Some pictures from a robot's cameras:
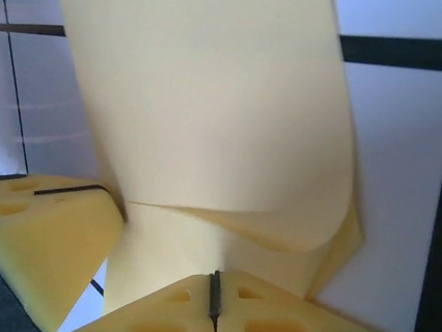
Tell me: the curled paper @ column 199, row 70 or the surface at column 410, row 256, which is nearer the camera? The surface at column 410, row 256.
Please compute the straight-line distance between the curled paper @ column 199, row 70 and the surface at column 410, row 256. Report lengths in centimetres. 5.5 cm.
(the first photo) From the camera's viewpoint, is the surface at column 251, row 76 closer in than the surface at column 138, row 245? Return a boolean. True
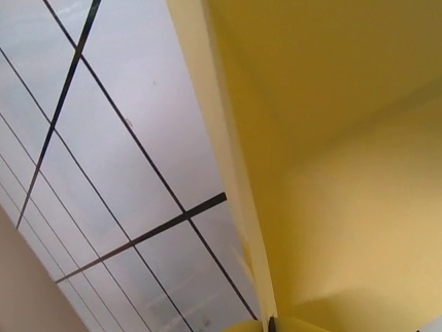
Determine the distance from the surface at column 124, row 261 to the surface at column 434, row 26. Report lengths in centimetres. 29.8 cm.
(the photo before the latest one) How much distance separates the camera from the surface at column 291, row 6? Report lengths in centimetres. 6.8 cm.
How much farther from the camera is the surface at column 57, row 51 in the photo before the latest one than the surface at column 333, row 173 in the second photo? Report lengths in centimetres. 2.5 cm.
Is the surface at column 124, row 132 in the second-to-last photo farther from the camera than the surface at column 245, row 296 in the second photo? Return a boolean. False
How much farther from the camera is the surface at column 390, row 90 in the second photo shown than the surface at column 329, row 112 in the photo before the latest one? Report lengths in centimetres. 3.2 cm.
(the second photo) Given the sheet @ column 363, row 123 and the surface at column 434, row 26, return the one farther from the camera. The sheet @ column 363, row 123.
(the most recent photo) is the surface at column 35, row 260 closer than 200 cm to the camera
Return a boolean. True
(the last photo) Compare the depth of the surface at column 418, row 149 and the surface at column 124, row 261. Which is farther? The surface at column 124, row 261.
